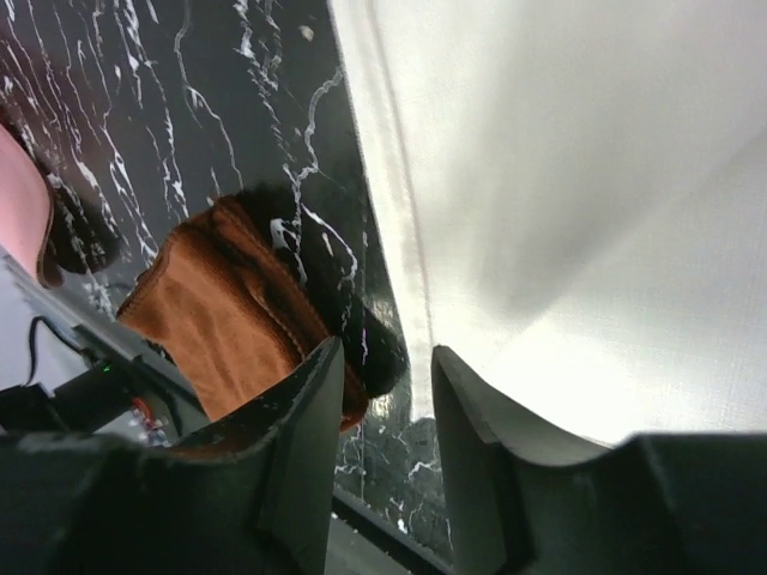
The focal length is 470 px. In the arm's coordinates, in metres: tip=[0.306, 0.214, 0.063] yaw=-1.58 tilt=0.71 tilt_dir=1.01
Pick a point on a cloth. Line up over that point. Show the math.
Cloth: at (217, 298)
Spot straight below the gripper: (459, 290)
Offset right in the picture ≈ -0.134 m
Offset up in the picture ≈ -0.038 m
Picture right, in the arm's axes = (cos(yaw), sin(yaw)) = (cos(-1.58), sin(-1.58)) = (-0.009, -1.000)
Picture up, in the arm's axes = (-sin(yaw), cos(yaw)) = (1.000, -0.009)
Move = offset right * picture right + offset up * picture up = -0.134 * (-0.009, -1.000) + (-0.038) * (1.000, -0.009) = (-0.037, 0.134) m
Goal = tip + move = (0.306, 0.214) + (-0.037, 0.134) = (0.269, 0.348) m
Distance to move = sqrt((-0.037)^2 + 0.134^2) = 0.139 m
Lined up already (within 0.02 m)? 0.139 >= 0.02, so no
